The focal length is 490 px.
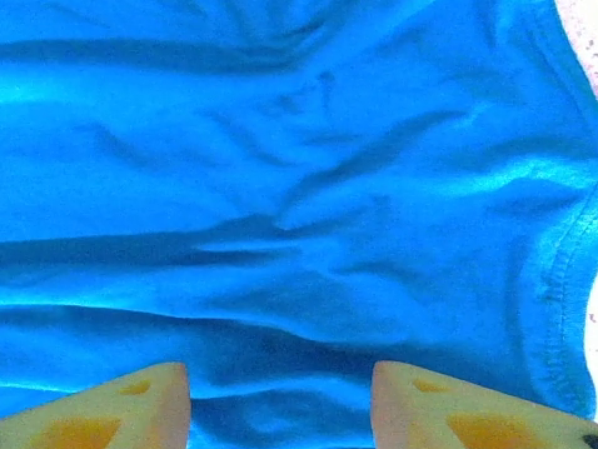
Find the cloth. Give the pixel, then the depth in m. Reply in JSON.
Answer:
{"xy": [279, 382], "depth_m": 0.213}

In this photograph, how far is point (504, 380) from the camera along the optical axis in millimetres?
214

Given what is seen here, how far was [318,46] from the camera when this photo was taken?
0.667 ft

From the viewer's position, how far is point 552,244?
205mm

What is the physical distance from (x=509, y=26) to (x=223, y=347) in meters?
0.179

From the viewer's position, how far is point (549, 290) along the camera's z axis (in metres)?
0.207

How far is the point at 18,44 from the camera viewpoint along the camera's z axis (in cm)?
21.2

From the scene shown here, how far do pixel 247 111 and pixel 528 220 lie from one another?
4.94 inches

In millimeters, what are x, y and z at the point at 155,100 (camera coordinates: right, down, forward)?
(-63, -55, 211)

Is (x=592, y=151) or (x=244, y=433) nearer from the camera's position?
(x=592, y=151)

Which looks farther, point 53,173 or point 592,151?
point 53,173

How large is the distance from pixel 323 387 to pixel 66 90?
0.174 m

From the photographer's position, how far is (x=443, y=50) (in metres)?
0.200

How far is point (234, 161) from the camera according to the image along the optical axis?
0.213 metres

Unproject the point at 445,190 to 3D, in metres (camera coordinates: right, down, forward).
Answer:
(0.061, -0.014, 0.206)

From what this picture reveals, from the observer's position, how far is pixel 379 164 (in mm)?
208

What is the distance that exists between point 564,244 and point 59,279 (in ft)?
0.730

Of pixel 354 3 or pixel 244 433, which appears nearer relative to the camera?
pixel 354 3
